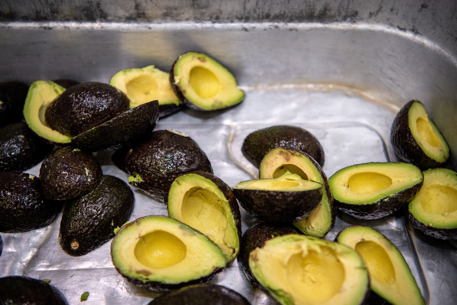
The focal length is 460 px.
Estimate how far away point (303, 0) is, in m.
0.539
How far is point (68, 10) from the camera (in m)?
0.535
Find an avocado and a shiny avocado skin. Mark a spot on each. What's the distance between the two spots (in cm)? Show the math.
Avocado: at (310, 271), depth ~ 40.1 cm
Shiny avocado skin: at (95, 215), depth ~ 44.6 cm
Difference across the image ~ 20.3 cm
Depth difference = 44.6 - 40.1 = 4.5 cm
Distance = sqrt(difference across the image**2 + depth difference**2) = sqrt(20.3**2 + 4.5**2) = 20.8 cm
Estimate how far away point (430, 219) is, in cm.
44.0
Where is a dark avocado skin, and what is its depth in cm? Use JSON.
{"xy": [120, 129], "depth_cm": 45.8}
